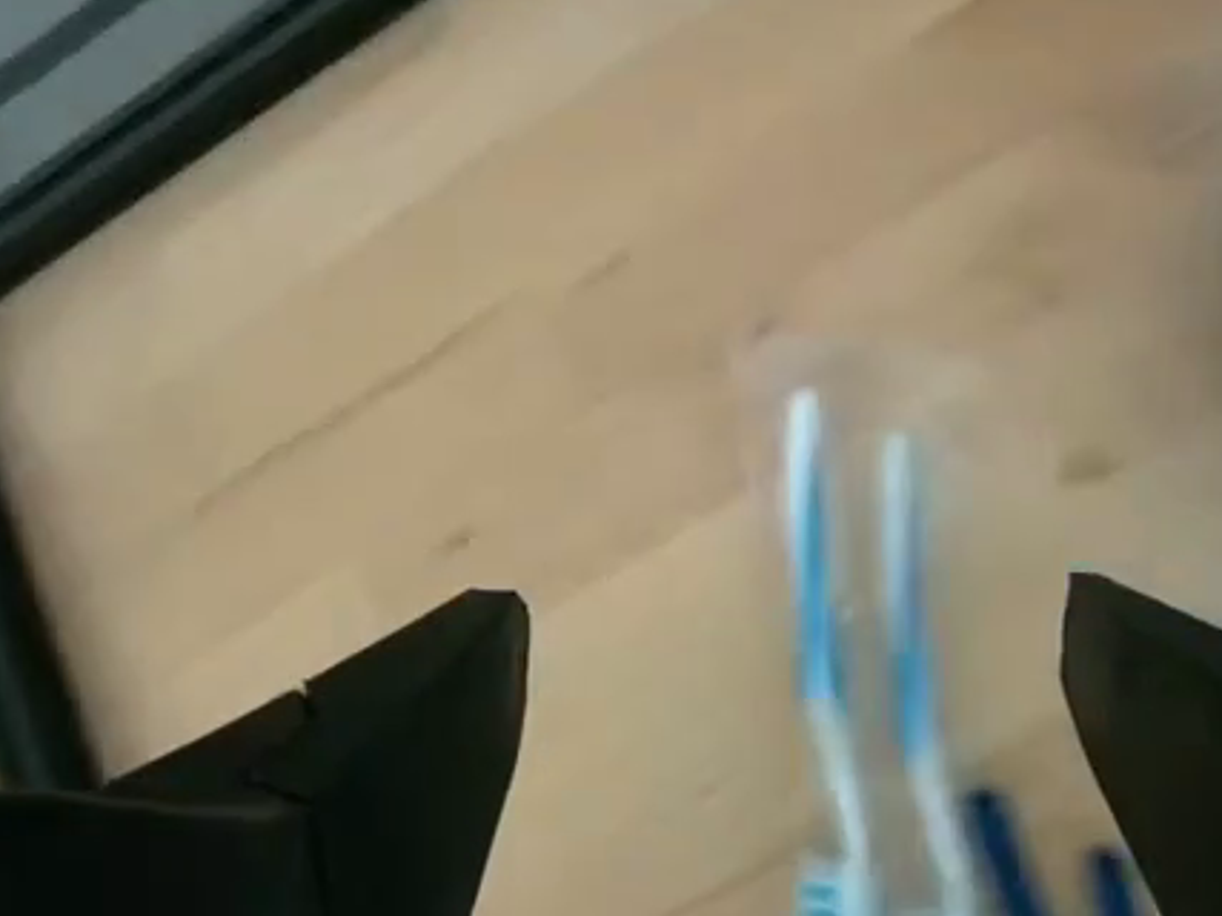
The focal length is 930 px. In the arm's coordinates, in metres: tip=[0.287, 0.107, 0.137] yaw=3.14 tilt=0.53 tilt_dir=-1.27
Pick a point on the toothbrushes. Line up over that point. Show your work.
Toothbrushes: pixel (819, 619)
Where the gripper would land: (841, 597)
Error right in the image ≈ -0.006 m
Error up in the image ≈ -0.006 m
Image right, in the arm's axes = (cos(yaw), sin(yaw)) = (cos(3.14), sin(3.14)) = (-1.000, 0.002)
Image up, in the arm's axes = (-sin(yaw), cos(yaw)) = (-0.002, -1.000)
Move = error right × image right + error up × image up = -0.006 × (-1.000, 0.002) + (-0.006) × (-0.002, -1.000) = (0.006, 0.006) m
New position = tip + move = (0.287, 0.107) + (0.006, 0.006) = (0.293, 0.113) m
Distance to move = √(0.006² + 0.006²) = 0.008 m
Lined up before the move (within 0.02 m)? 0.008 < 0.02, so yes
